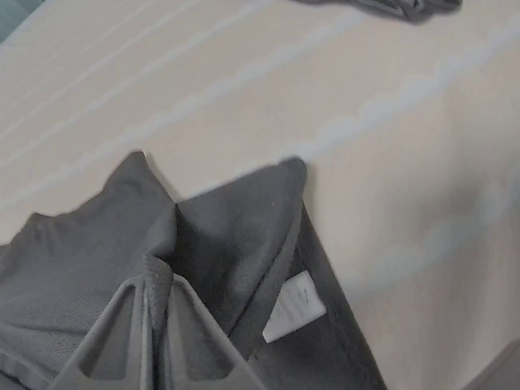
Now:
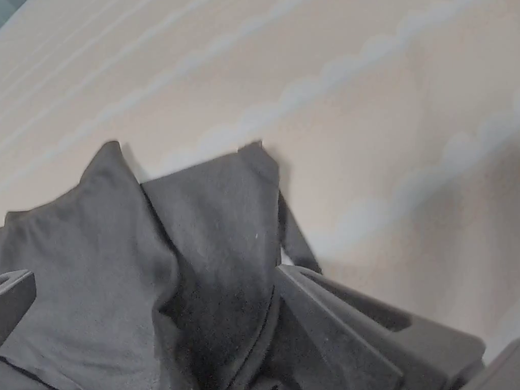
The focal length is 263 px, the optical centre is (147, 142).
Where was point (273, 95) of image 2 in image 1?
[308, 132]
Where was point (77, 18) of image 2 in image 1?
[94, 28]
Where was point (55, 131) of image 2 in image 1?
[74, 148]
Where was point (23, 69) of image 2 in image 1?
[37, 78]
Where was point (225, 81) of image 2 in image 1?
[258, 113]
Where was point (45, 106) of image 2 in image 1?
[63, 120]
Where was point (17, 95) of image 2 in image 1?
[31, 105]
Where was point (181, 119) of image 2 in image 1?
[212, 150]
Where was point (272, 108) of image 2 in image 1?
[308, 146]
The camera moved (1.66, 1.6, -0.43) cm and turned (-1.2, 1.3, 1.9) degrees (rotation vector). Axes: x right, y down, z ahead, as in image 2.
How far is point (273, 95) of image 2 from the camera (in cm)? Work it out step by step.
Same point in image 1: (308, 132)
Lens distortion: too large to triangulate
Depth by eye ≈ 14.7 cm
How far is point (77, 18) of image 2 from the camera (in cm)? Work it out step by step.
Same point in image 1: (94, 28)
Lens distortion: too large to triangulate
Depth by eye ≈ 43.9 cm
